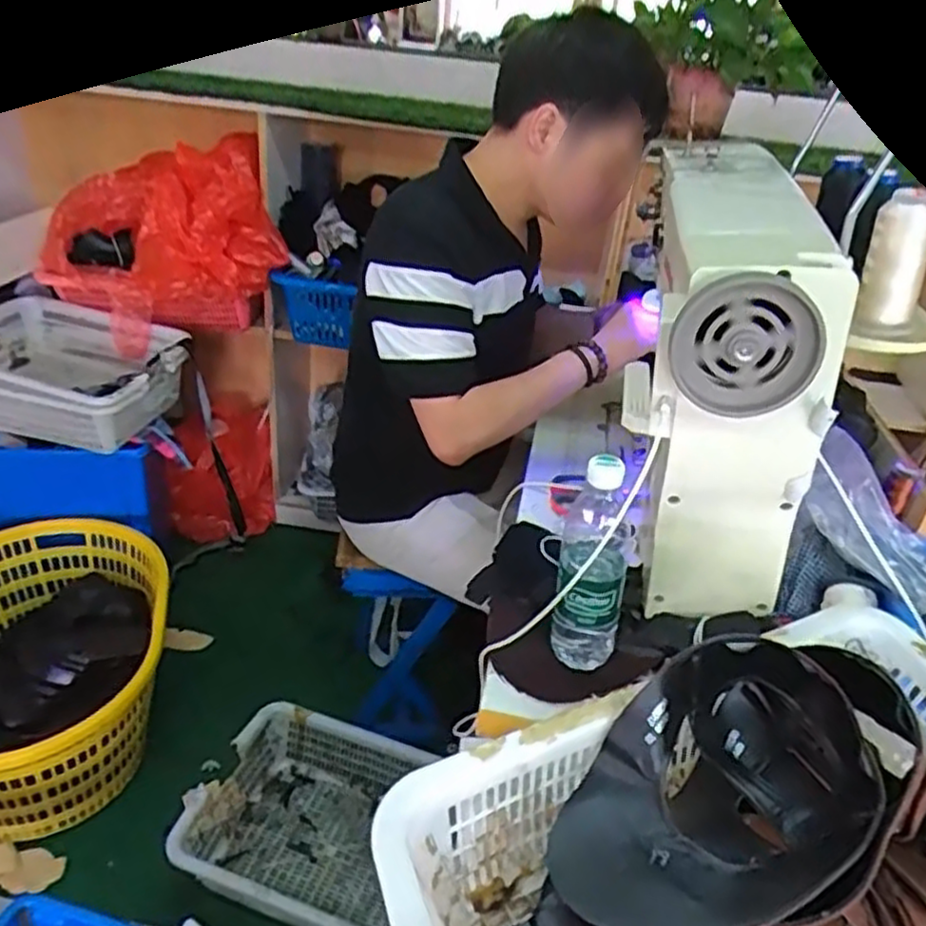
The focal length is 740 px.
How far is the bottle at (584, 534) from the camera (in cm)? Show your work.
Edge pixels: (605, 452), (580, 671)
True size ≈ 20.8 cm
Apparent size = √((605 − 580)² + (671 − 452)²) = 220 px
Distance from the camera = focal length × true size ÷ apparent size = 740 × 20.8 ÷ 220 = 70.0 cm
